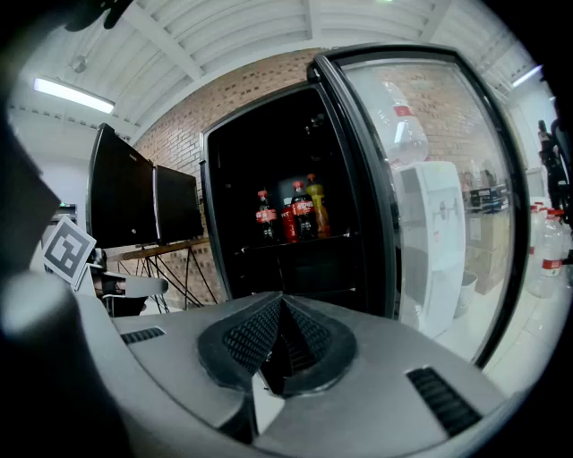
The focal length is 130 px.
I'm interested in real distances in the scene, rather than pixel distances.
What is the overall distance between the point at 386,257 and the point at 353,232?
0.123 m

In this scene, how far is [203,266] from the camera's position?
1072mm

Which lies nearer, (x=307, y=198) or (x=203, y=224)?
(x=307, y=198)

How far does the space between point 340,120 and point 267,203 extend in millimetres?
276

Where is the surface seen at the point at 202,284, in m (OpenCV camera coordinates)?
(-0.773, 0.549, 1.082)

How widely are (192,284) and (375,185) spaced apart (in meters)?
1.542

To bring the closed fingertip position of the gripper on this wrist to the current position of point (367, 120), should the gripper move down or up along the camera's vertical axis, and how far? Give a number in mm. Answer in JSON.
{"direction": "up", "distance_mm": 210}

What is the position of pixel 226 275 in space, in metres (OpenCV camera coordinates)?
(-0.156, 0.128, 0.323)

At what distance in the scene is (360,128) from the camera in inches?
5.96

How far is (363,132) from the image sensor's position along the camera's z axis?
0.151m

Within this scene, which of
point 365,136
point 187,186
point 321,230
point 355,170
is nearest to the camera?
point 365,136

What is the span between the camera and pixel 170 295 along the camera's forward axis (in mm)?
1211

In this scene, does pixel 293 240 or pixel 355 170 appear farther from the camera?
pixel 293 240

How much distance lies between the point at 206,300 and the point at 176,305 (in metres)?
0.582

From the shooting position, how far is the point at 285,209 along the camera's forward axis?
44.8cm

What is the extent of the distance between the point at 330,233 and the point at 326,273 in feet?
0.682

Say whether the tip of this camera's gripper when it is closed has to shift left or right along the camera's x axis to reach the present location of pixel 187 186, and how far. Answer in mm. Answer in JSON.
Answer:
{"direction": "left", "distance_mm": 704}

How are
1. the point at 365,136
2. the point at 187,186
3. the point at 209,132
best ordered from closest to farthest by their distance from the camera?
the point at 365,136, the point at 209,132, the point at 187,186

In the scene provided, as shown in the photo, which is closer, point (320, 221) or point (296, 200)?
point (296, 200)

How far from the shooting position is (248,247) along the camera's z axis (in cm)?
40.6

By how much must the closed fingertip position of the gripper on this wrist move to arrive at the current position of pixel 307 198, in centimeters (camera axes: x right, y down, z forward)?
(6.4, -12.7, 24.7)

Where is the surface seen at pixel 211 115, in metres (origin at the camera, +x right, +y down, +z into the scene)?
(-0.671, -0.994, 0.929)

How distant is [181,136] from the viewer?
102.0cm

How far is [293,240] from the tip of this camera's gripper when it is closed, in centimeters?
31.6

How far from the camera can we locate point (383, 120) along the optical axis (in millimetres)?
155

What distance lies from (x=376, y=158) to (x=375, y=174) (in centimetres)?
2.3

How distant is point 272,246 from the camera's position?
14.10 inches
